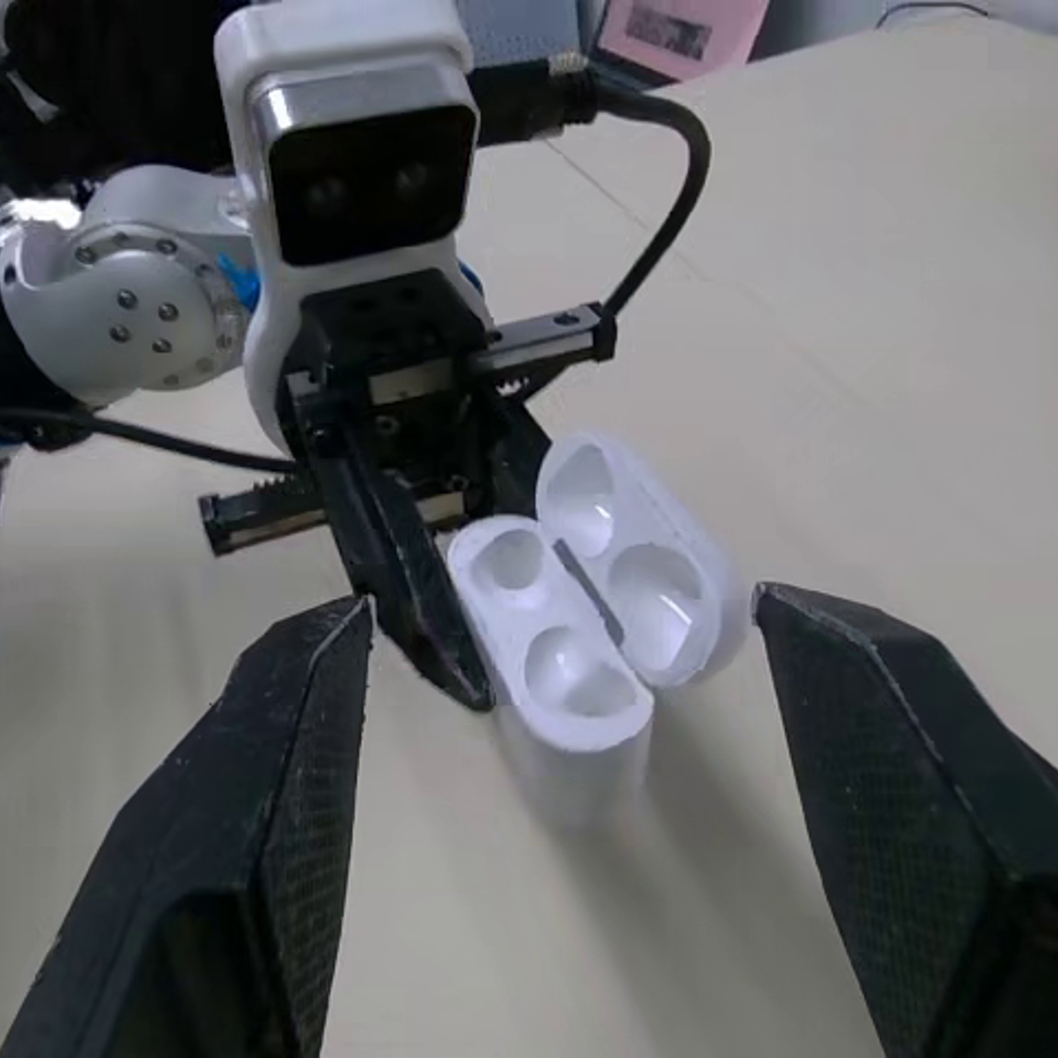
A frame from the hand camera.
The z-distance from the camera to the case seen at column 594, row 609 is 13.2 cm.
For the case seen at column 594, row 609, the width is 4.0 cm.
